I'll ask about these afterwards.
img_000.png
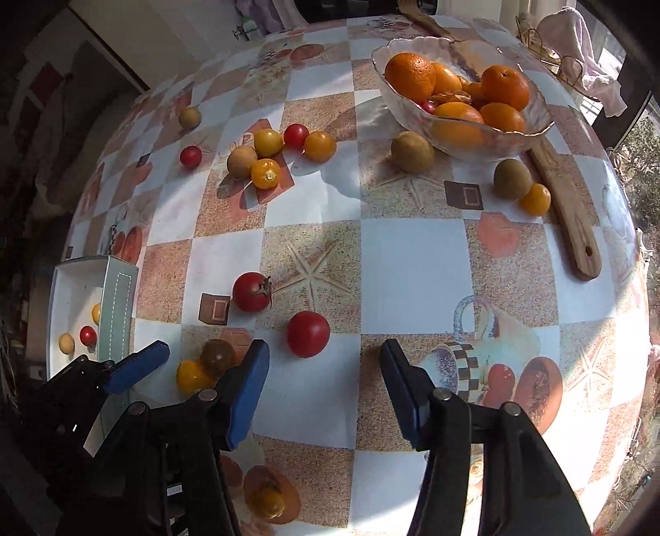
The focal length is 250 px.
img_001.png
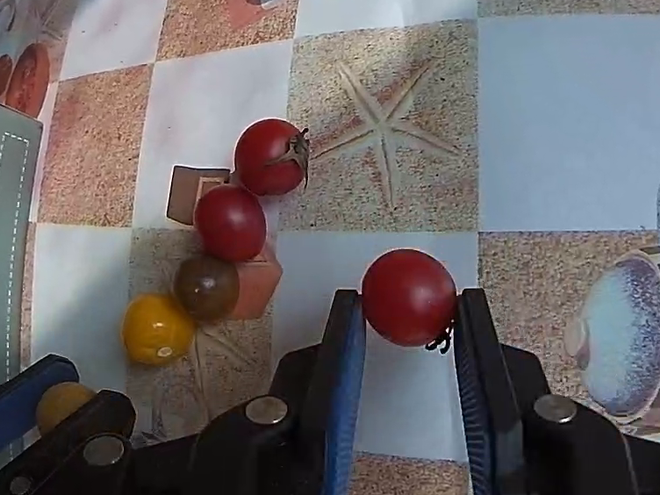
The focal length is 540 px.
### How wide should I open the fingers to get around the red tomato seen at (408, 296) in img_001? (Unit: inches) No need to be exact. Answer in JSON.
{"value_in": 1}

